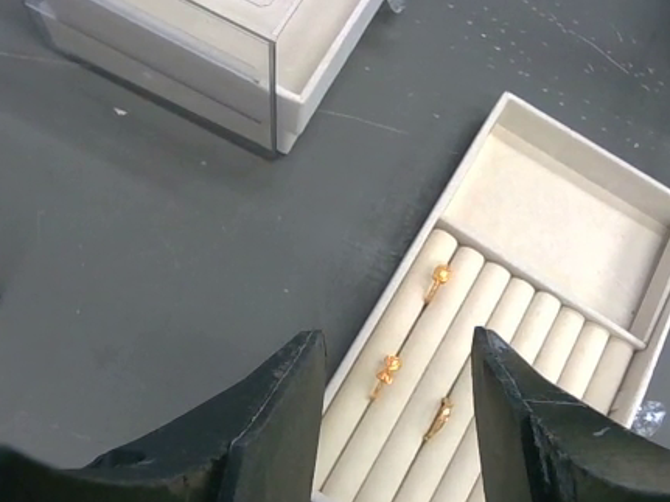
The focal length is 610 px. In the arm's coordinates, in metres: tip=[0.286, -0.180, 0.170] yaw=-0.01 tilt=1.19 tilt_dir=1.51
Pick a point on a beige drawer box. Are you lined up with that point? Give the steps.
Beige drawer box: at (551, 244)
Going straight down, the gripper lands at: (358, 403)
Offset right in the picture: about 0.105 m
Offset up in the picture: about 0.088 m
Picture right, in the arm's axes = (cos(yaw), sin(yaw)) = (cos(-0.01), sin(-0.01)) = (1.000, -0.010)
Picture up, in the arm's axes = (-sin(yaw), cos(yaw)) = (0.010, 1.000)
Move = offset right * picture right + offset up * picture up = 0.105 * (1.000, -0.010) + 0.088 * (0.010, 1.000) = (0.106, 0.087) m
Goal = tip + move = (0.286, -0.180) + (0.106, 0.087) = (0.392, -0.093) m
Length of the move = sqrt(0.106^2 + 0.087^2) = 0.137 m
Lined up (within 0.02 m)? 0.137 >= 0.02, so no
